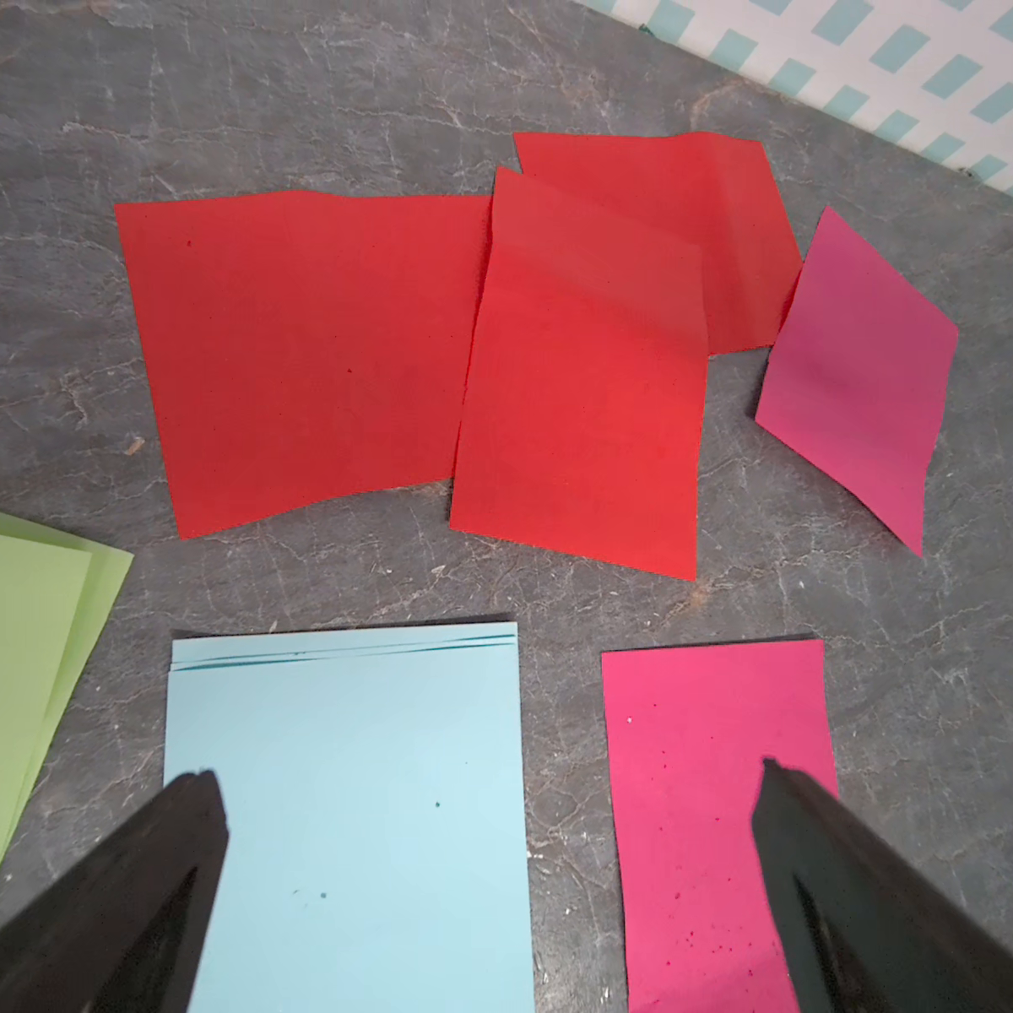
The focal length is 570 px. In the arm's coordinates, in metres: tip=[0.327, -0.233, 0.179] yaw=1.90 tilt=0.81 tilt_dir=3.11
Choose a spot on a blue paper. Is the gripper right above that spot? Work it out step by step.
Blue paper: at (356, 733)
Going straight down, the gripper lands at: (350, 721)
Offset right in the image ≈ 0.003 m
Offset up in the image ≈ -0.004 m
Image right, in the arm's axes = (cos(yaw), sin(yaw)) = (cos(1.90), sin(1.90)) = (-0.323, 0.946)
Image up, in the arm's axes = (-sin(yaw), cos(yaw)) = (-0.946, -0.323)
Move = offset right × image right + offset up × image up = 0.003 × (-0.323, 0.946) + (-0.004) × (-0.946, -0.323) = (0.003, 0.004) m
Target = tip + move = (0.327, -0.233) + (0.003, 0.004) = (0.330, -0.229) m
Distance to move = √(0.003² + 0.004²) = 0.005 m
Lined up (within 0.02 m)? 0.005 < 0.02, so yes
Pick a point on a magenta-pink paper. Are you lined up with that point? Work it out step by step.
Magenta-pink paper: at (852, 403)
Going straight down, the gripper lands at: (350, 721)
Offset right in the image ≈ 0.328 m
Offset up in the image ≈ 0.183 m
Image right, in the arm's axes = (cos(yaw), sin(yaw)) = (cos(1.90), sin(1.90)) = (-0.323, 0.946)
Image up, in the arm's axes = (-sin(yaw), cos(yaw)) = (-0.946, -0.323)
Move = offset right × image right + offset up × image up = 0.328 × (-0.323, 0.946) + 0.183 × (-0.946, -0.323) = (-0.279, 0.251) m
Target = tip + move = (0.327, -0.233) + (-0.279, 0.251) = (0.048, 0.018) m
Distance to move = √((-0.279)² + 0.251²) = 0.375 m
Lined up (within 0.02 m)? 0.375 ≥ 0.02, so no
